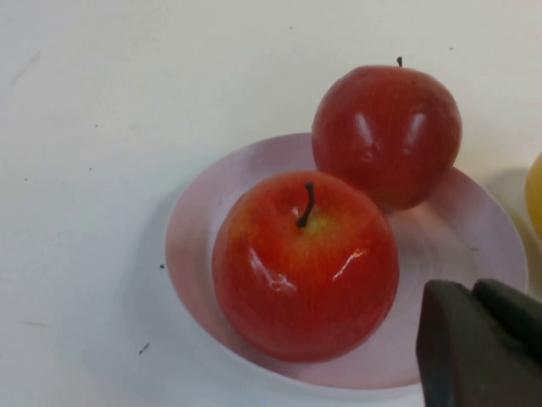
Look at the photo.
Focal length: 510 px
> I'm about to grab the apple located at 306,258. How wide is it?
7.6 cm
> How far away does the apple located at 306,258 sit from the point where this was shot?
18.9 cm
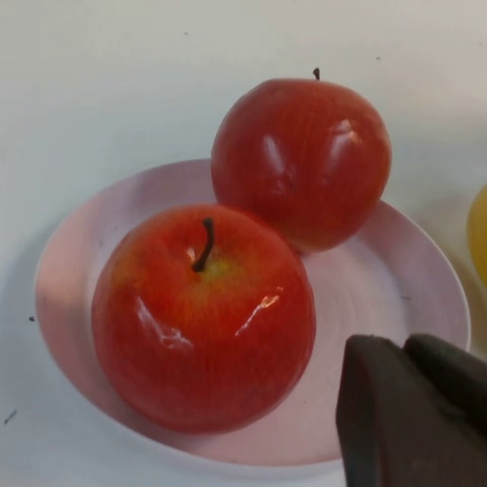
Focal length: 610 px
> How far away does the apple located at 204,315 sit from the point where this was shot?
18.8 cm
